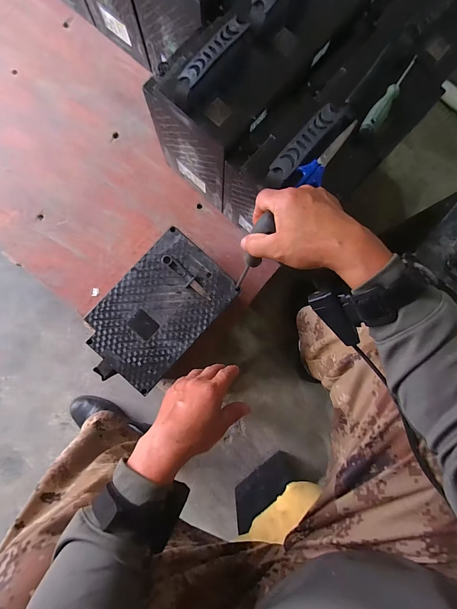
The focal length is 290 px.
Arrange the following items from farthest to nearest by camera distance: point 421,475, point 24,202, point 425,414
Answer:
point 24,202
point 421,475
point 425,414

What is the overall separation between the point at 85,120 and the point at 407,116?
2.226ft

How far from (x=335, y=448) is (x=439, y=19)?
26.55 inches

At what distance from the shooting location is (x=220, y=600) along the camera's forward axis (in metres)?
0.357

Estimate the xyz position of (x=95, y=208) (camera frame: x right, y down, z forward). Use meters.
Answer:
(-0.315, -0.227, 0.693)

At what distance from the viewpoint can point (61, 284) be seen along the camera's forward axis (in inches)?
27.05

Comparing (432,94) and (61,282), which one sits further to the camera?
(61,282)

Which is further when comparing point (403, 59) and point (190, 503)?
point (190, 503)

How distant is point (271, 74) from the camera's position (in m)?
0.457

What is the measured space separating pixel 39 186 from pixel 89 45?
36.6cm

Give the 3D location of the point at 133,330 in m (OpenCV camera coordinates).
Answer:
(-0.171, 0.048, 0.531)

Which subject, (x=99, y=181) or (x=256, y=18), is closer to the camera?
(x=256, y=18)

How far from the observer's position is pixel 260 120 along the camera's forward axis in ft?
1.525

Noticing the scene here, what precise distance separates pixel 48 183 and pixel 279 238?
641 millimetres

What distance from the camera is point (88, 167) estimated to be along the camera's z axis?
0.692 metres

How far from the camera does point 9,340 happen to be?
76.7cm

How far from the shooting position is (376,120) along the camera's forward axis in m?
0.422

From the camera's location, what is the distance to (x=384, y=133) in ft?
1.460

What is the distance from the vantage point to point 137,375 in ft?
1.727

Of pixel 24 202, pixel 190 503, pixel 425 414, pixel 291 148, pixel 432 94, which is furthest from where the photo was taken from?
pixel 190 503

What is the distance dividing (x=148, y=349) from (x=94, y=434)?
22.8 centimetres

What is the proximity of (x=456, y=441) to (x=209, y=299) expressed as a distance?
389 millimetres

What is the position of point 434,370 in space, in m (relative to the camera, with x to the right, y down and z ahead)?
(0.181, 0.058, 0.257)
